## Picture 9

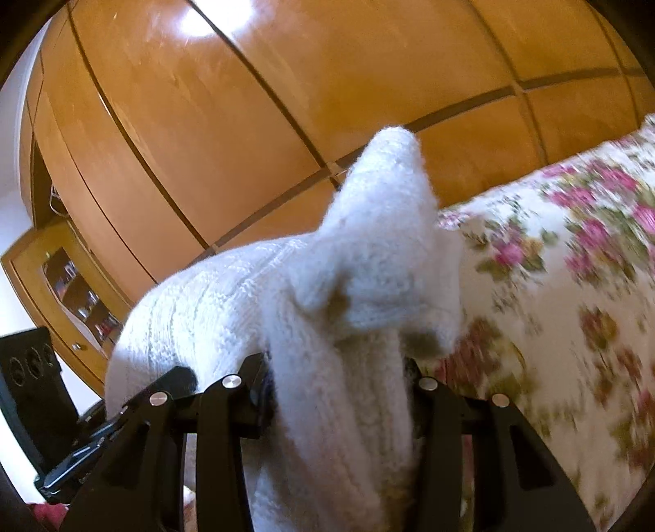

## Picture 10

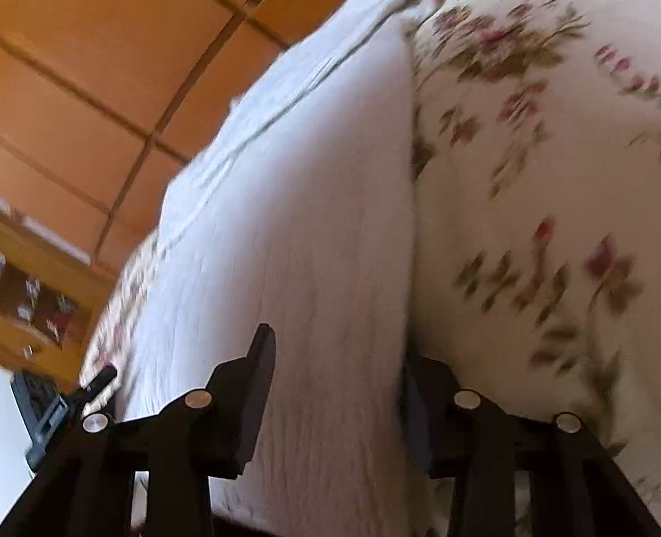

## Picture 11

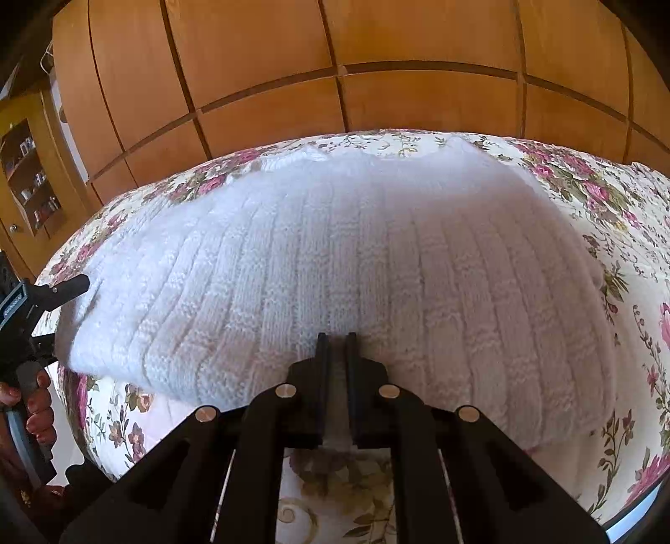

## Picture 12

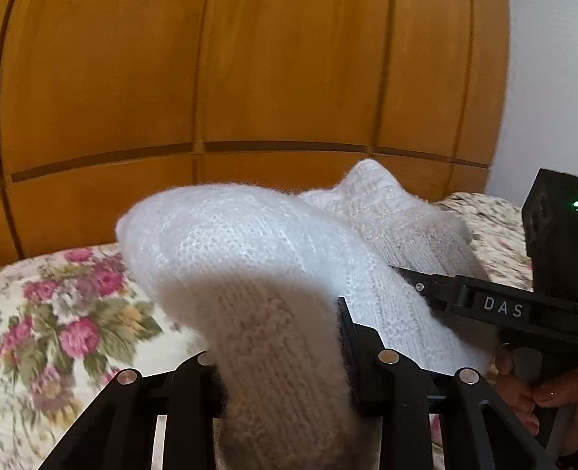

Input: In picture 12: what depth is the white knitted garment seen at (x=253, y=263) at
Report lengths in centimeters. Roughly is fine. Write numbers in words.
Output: Ten centimetres.
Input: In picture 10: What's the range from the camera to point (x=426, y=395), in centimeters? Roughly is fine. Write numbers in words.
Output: Eight centimetres.
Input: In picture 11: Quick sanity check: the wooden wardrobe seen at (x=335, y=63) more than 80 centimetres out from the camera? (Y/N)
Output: N.
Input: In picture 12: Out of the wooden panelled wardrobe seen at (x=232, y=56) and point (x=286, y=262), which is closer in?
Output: Point (x=286, y=262).
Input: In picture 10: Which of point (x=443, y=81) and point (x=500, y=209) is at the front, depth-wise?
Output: Point (x=500, y=209).
